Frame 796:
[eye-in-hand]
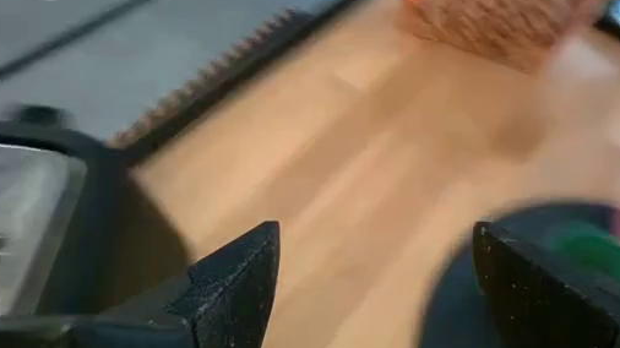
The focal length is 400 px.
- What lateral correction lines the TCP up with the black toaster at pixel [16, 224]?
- 0.145 m to the left
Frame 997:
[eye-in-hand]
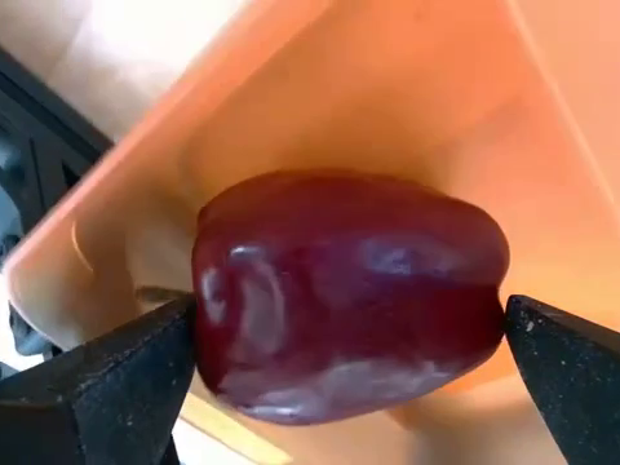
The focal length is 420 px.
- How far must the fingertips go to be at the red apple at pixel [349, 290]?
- 0.018 m
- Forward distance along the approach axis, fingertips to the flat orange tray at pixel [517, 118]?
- 0.036 m
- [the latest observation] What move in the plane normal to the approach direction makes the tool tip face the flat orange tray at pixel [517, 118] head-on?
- 0.052 m to the right / 0.046 m up
